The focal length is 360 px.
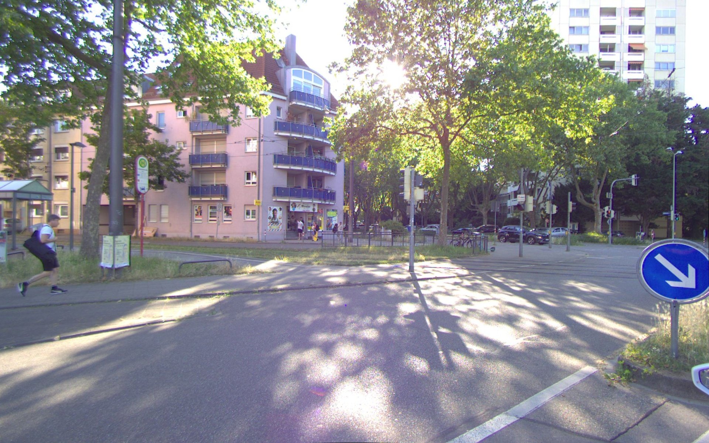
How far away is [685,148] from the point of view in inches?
1789

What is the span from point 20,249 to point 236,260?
5781 millimetres

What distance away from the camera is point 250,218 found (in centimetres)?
3081

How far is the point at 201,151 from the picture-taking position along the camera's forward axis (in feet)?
103

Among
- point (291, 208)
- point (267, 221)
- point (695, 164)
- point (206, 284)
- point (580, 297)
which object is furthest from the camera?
point (695, 164)

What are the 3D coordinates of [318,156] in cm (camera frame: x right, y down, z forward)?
(-360, -599, 3333)

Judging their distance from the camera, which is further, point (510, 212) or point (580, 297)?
point (510, 212)

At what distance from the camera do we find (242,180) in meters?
31.0

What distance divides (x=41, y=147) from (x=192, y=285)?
135ft

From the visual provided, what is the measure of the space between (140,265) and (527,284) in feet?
38.0

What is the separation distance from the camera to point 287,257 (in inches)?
599

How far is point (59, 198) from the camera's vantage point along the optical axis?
36737mm

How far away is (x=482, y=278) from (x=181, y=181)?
97.7 ft

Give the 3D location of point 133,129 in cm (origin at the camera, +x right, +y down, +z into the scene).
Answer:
(-1778, -729, 2894)

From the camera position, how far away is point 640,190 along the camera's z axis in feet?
153

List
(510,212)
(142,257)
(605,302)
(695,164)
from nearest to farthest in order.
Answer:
(605,302) → (142,257) → (695,164) → (510,212)

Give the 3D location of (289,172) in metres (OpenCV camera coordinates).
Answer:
(-6.37, -4.71, 34.30)

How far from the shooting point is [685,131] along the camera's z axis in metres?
47.5

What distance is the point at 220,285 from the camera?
8.73 m

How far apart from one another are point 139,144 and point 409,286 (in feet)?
96.0

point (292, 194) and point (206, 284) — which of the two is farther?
point (292, 194)

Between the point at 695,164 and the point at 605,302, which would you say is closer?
the point at 605,302

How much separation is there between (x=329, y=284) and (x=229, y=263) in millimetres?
4441
